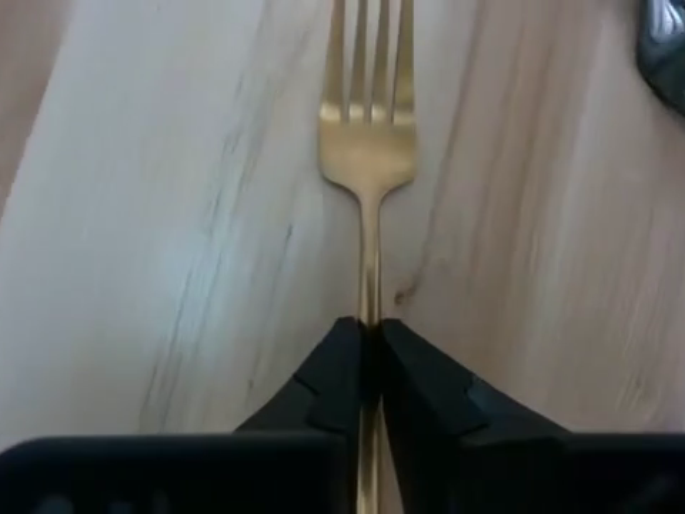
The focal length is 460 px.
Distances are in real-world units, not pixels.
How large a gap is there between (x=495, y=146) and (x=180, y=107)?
0.074 metres

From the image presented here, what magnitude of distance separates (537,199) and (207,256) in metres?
0.077

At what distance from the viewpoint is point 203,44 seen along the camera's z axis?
10.5 cm

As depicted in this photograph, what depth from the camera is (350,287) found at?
10.5 centimetres

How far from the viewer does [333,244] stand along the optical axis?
10.5 centimetres

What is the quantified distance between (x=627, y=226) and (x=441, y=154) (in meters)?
0.048

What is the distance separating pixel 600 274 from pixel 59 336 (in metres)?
0.124

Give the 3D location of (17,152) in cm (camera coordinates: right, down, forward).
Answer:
(-7.3, -2.3, 10.0)

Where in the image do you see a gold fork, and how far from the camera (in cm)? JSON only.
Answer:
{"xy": [368, 157], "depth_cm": 10.5}

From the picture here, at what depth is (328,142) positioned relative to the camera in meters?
0.105

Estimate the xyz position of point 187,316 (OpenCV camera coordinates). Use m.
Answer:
(-0.035, 0.013, 0.102)

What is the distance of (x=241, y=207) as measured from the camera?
0.341 feet

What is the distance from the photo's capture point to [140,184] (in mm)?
102

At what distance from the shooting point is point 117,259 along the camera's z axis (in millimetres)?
101

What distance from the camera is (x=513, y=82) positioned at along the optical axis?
0.365 feet
